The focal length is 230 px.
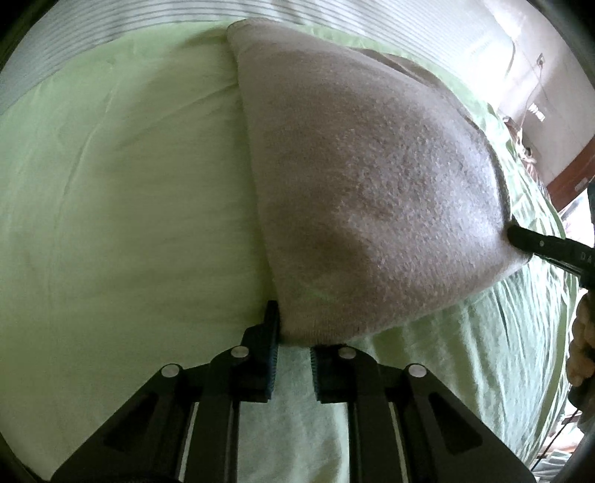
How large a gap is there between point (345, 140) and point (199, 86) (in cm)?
16.1

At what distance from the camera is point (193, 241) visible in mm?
119

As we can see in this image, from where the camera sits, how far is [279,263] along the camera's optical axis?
0.104 metres

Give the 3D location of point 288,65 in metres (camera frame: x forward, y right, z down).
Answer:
(0.125, -0.005, -0.130)

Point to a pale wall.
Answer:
[521, 56]

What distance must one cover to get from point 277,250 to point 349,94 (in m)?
0.101

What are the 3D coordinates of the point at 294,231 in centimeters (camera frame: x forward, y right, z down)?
(10.1, 0.0, -0.8)

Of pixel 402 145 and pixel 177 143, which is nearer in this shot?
pixel 402 145

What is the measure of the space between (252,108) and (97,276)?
146 mm

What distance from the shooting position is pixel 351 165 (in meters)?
0.098

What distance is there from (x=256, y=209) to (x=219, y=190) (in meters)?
0.026

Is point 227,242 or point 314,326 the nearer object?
point 314,326

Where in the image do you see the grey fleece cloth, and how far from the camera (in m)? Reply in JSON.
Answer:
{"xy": [364, 178], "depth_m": 0.097}

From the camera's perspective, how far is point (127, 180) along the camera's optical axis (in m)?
0.120

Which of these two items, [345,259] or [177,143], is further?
[177,143]

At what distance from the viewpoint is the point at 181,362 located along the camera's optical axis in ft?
0.307

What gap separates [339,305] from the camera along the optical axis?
85 mm

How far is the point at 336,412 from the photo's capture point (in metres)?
0.098

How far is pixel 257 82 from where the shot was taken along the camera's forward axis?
0.134 metres

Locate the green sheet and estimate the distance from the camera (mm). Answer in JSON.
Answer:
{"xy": [112, 186], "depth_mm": 117}
